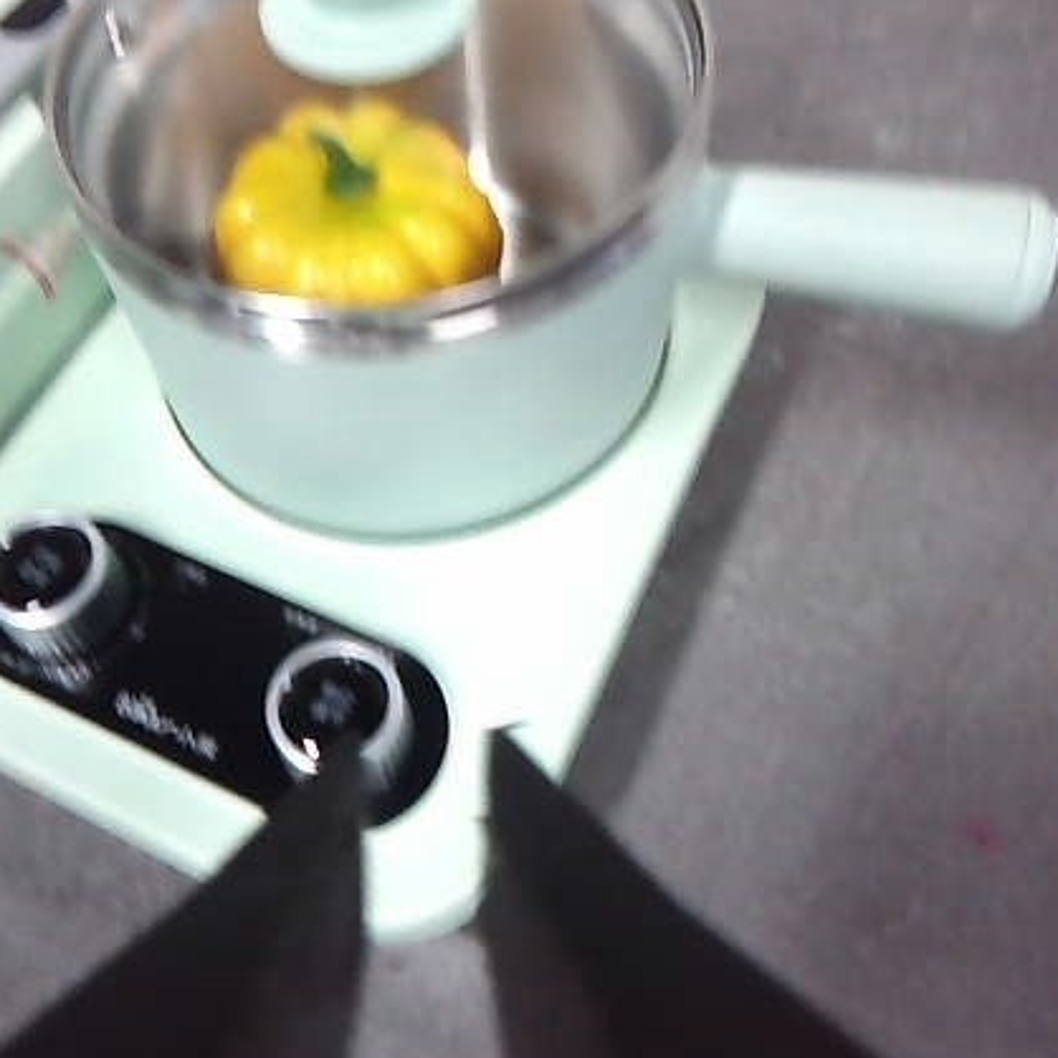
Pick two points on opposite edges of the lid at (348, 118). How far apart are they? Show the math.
Real size ≈ 15.2 cm
Edges: (51, 118), (704, 118)
Size in pixels = 704 - 51 = 653 px
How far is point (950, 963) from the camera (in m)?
0.294
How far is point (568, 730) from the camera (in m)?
0.278
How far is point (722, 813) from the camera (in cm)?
31.9
